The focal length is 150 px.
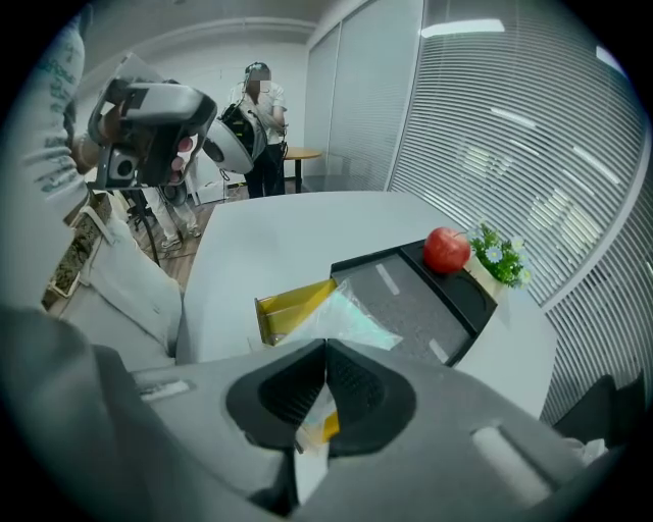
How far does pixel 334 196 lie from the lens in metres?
0.61

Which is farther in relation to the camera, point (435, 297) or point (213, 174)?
point (213, 174)

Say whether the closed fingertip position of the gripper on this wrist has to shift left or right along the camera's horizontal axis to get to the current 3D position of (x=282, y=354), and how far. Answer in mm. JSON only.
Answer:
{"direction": "left", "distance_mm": 18}

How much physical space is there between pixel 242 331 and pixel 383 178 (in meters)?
1.25

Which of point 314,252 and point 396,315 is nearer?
point 396,315

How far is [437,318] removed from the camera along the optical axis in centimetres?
19.0

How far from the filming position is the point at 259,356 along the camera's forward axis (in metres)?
0.07

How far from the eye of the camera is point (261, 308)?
0.693ft

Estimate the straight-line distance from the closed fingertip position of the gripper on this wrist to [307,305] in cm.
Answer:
15.0

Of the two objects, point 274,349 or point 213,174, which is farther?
point 213,174

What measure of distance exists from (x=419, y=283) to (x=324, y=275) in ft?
0.58

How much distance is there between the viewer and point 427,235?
0.48 m

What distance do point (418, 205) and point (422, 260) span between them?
58.1cm

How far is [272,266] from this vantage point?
0.32 meters

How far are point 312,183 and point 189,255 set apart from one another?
2.04 metres

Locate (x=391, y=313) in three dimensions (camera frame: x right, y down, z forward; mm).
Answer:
(88, 70, 195)

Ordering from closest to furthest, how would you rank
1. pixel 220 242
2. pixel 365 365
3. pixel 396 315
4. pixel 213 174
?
1. pixel 365 365
2. pixel 396 315
3. pixel 220 242
4. pixel 213 174

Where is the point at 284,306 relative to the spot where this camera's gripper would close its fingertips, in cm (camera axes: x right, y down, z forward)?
(-6.2, 1.8, 13.3)

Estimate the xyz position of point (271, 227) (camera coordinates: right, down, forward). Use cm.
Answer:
(-15.4, -9.7, 41.2)

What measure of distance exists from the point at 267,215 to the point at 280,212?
0.04m

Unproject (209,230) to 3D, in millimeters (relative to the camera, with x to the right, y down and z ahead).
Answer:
(-343, -92, 383)

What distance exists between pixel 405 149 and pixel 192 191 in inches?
107.10

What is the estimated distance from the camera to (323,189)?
2.07m

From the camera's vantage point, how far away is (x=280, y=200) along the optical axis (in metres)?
0.54

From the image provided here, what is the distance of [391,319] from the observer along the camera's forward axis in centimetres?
18.9

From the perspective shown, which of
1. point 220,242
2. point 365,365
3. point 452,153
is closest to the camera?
point 365,365

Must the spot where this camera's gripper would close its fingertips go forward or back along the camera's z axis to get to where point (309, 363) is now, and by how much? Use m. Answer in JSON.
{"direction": "back", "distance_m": 0.024}
